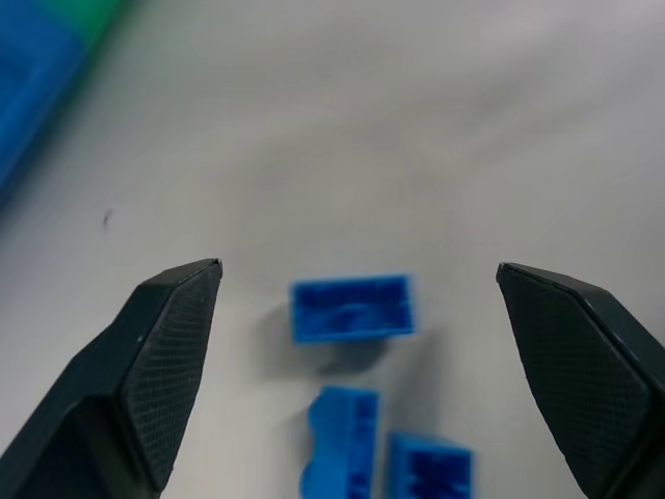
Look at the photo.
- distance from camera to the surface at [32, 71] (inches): 4.6
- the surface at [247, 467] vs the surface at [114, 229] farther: surface at [114, 229]
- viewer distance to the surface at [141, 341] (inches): 2.5
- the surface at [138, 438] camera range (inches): 2.4
